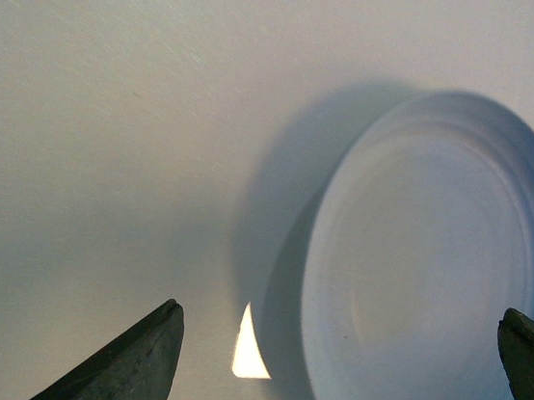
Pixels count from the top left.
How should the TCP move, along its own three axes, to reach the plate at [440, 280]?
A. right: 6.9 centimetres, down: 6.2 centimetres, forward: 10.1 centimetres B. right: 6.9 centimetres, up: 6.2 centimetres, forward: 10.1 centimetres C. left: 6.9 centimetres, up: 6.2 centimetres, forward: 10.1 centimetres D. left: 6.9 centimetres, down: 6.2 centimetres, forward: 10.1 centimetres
A.
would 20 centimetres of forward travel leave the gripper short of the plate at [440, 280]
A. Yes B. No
B.
